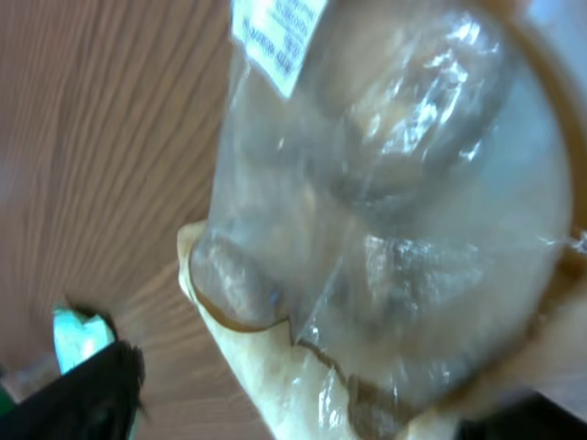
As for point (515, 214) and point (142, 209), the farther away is point (142, 209).
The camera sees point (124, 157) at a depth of 8.7 in.
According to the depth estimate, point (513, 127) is 4.3 in from the camera.
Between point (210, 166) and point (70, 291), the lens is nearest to point (210, 166).
